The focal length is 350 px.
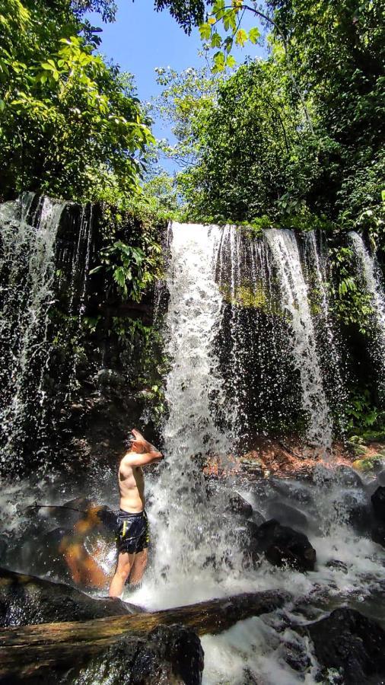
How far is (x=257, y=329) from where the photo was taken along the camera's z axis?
8633 millimetres

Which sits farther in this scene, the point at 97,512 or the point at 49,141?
the point at 49,141

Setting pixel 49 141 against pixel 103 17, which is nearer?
pixel 49 141

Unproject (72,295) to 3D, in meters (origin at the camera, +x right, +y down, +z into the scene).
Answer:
(-2.52, -0.98, 7.46)

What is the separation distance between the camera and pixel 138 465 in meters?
4.46

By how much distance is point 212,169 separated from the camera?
14344mm

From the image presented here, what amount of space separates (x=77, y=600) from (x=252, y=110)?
15.9 m

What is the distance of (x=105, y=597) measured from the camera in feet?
11.8

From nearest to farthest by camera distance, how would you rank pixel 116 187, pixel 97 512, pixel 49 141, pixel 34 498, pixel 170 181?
pixel 97 512 < pixel 34 498 < pixel 49 141 < pixel 116 187 < pixel 170 181

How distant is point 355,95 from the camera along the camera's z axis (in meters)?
11.3

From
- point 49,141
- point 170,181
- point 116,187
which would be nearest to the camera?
point 49,141

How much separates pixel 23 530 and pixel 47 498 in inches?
61.9

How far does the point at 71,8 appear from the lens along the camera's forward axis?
10.0 m

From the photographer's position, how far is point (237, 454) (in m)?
8.31

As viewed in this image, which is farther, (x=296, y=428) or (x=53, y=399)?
(x=296, y=428)

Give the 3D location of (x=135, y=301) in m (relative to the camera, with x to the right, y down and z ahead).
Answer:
(-1.25, -0.88, 7.70)

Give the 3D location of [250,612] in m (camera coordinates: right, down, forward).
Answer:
(0.58, 2.67, 3.51)

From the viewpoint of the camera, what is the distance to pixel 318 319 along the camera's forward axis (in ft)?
28.8

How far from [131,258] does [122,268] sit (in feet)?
1.26

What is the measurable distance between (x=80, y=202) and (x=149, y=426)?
510 centimetres

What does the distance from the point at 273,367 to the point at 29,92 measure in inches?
316

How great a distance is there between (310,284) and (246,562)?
6.40 m

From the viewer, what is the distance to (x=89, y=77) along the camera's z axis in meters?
8.33
